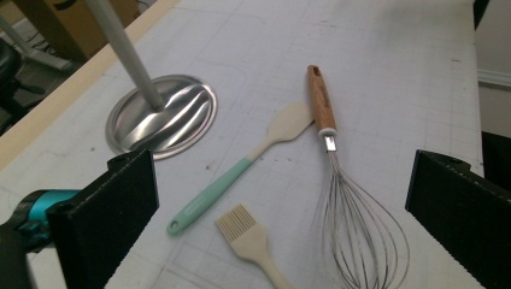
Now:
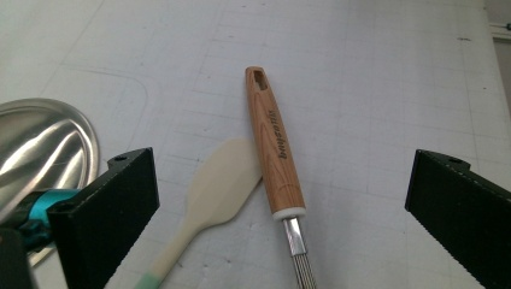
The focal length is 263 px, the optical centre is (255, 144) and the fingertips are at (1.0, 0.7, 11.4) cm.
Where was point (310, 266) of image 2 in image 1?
[338, 163]
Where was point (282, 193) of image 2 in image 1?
[325, 121]
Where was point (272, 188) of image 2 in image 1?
[320, 119]
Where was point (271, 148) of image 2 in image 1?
[320, 102]
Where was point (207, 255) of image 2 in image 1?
[277, 156]
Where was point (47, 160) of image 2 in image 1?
[190, 102]
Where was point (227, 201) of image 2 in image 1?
[291, 131]
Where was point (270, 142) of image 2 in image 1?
[320, 99]
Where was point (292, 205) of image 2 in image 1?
[330, 126]
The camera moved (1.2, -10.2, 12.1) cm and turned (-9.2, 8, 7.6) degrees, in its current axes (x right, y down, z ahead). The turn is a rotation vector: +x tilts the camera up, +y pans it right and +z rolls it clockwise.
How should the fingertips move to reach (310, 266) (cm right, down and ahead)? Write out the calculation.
Same point in image 1: (338, 163)
Lens distortion: small
With the camera's turn undone = (338, 163) rotated by (9.2, -8, -7.6) degrees = (298, 112)
Parallax in y = 112 - 266 = -154 px
Pixels from centre = 112 - 144 = -32 px
Depth = (focal length * move down - pixels from centre * move ahead) / parallax = (263 * (-10.2) - (-32) * 12.1) / (-154) = (-2682.6 - (-387.2)) / (-154) = -2295.4 / (-154) = 14.9 cm
Right of the camera = (x - centre x) * depth / focal length = (310 - 255) * 14.9 / 263 = 3.1 cm
Down from the camera = (y - centre y) * depth / focal length = (266 - 144) * 14.9 / 263 = 6.9 cm
From the fingertips = (right, down, depth) - fingertips = (3.1, 6.9, 14.9) - (1.0, 0.7, 11.4) = (2.1, 6.2, 3.5) cm
Would closing now pinch that exact spot? no
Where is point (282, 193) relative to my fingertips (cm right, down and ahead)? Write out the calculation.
Same point in image 1: (325, 121)
Lens distortion: small
With the camera's turn undone = (325, 121) rotated by (9.2, -8, -7.6) degrees = (282, 72)
Parallax in y = 72 - 193 = -121 px
Pixels from centre = 72 - 144 = -72 px
Depth = (focal length * move down - pixels from centre * move ahead) / parallax = (263 * (-10.2) - (-72) * 12.1) / (-121) = (-2682.6 - (-871.2)) / (-121) = -1811.4 / (-121) = 15.0 cm
Right of the camera = (x - centre x) * depth / focal length = (282 - 255) * 15.0 / 263 = 1.5 cm
Down from the camera = (y - centre y) * depth / focal length = (193 - 144) * 15.0 / 263 = 2.8 cm
From the fingertips = (right, down, depth) - fingertips = (1.5, 2.8, 15.0) - (1.0, 0.7, 11.4) = (0.5, 2.1, 3.6) cm
Would closing now pinch that exact spot? no
